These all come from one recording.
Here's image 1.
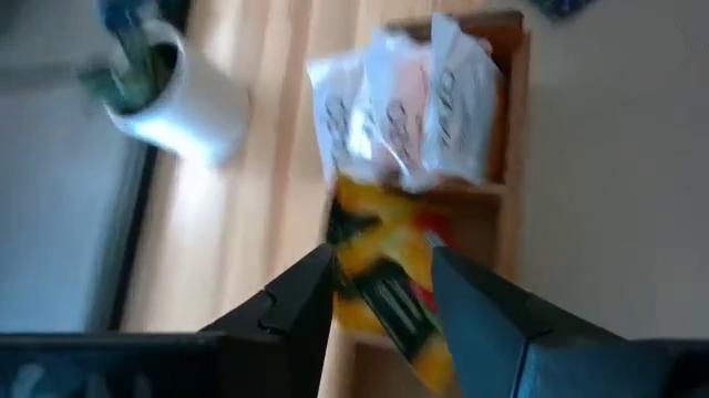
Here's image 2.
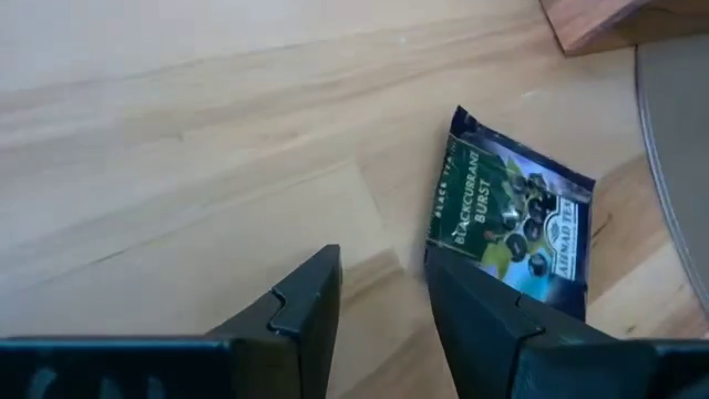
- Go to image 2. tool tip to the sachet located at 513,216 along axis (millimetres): 27
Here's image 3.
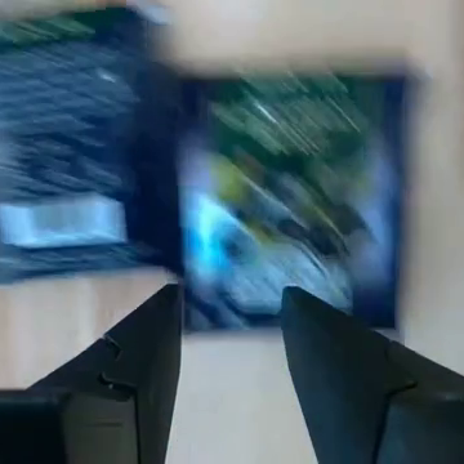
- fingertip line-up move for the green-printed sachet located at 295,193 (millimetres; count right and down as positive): 17, -26
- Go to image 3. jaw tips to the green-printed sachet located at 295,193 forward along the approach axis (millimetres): 20
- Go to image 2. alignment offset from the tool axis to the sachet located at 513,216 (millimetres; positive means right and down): 48, -5
